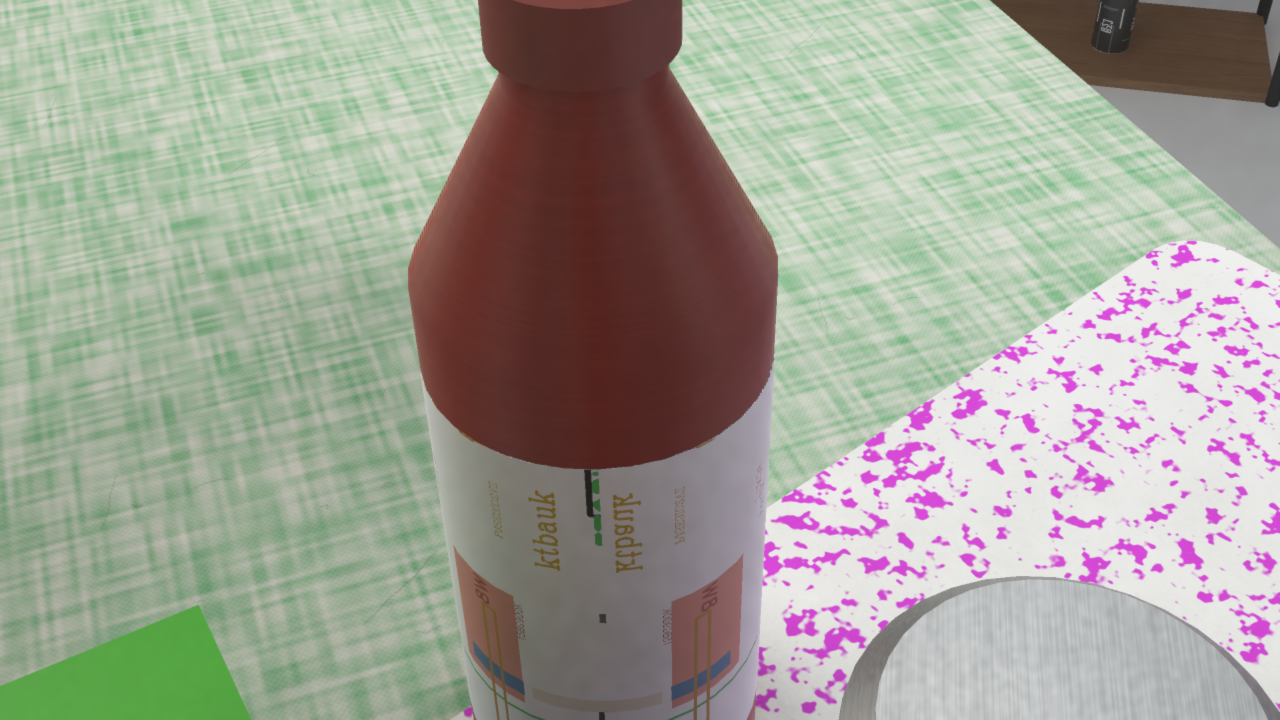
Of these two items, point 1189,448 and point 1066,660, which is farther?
point 1189,448

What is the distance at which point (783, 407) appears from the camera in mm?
410

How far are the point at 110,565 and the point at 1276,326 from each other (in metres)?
0.324

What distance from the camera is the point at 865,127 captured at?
0.515 meters

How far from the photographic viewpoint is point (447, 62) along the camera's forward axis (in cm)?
55.3

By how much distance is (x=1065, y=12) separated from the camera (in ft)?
7.411

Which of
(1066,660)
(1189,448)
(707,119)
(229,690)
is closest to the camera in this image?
(1066,660)

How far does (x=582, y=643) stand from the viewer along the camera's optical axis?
0.890ft

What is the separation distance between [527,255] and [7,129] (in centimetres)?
36.5

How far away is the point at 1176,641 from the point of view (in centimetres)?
18.2

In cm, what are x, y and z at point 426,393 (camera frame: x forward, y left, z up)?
(25.7, 3.6, -0.6)

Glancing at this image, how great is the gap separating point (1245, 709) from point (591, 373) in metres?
0.103

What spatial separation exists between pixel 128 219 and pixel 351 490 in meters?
0.150

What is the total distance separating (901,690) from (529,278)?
0.086 m

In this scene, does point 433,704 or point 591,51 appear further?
point 433,704

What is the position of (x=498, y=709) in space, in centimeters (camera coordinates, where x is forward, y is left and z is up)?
(29.9, 2.8, -6.9)

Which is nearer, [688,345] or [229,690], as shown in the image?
[688,345]

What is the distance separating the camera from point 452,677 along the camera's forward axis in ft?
1.130

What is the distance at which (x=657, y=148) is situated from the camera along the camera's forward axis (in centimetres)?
22.5

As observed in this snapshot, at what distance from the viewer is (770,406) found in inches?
10.49

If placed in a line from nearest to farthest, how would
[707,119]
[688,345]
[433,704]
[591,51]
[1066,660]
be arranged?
1. [1066,660]
2. [591,51]
3. [688,345]
4. [433,704]
5. [707,119]

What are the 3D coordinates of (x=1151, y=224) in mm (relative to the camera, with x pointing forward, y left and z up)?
(470, -159, 42)

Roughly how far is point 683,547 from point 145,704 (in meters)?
0.112
